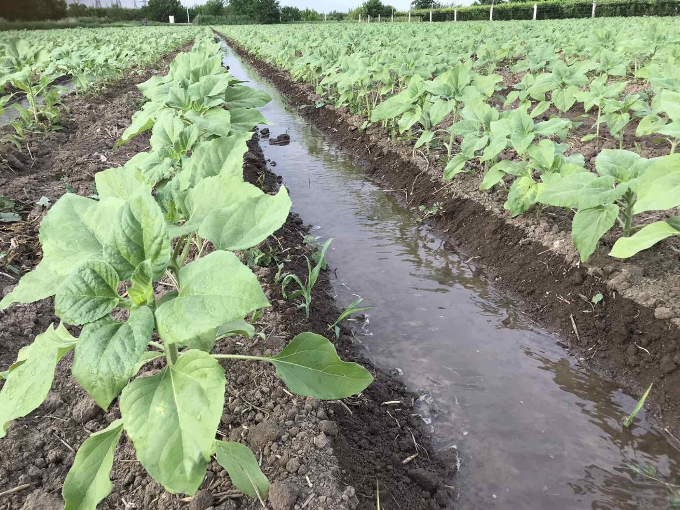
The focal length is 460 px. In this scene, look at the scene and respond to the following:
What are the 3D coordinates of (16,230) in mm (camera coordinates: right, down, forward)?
(-2320, -179, 3311)

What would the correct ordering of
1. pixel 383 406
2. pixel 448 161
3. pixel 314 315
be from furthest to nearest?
pixel 448 161, pixel 314 315, pixel 383 406

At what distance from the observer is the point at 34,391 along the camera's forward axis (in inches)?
48.6

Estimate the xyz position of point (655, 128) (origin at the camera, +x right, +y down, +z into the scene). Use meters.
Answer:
(2.29, -0.92, 3.36)

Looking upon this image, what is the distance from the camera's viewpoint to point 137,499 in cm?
162

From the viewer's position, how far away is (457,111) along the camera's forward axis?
5215 mm

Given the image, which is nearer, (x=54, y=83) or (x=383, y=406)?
(x=383, y=406)

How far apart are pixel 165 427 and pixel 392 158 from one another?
5083 mm

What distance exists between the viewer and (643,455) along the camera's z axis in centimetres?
217

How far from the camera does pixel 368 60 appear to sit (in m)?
6.61

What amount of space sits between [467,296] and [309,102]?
7057 millimetres

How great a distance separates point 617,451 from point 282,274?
2.10 meters

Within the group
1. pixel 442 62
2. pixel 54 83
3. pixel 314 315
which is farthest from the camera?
pixel 54 83

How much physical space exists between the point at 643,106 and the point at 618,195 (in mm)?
2125

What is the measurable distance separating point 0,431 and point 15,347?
1.36m

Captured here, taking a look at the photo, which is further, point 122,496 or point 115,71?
point 115,71

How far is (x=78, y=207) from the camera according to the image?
56.1 inches

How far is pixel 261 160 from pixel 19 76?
2.87 metres

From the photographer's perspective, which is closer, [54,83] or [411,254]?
[411,254]

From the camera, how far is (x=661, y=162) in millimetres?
1949

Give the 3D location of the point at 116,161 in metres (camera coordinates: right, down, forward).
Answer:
(-2.28, -0.95, 4.71)

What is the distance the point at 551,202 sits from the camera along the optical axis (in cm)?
277

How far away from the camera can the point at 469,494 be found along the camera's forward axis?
79.8 inches
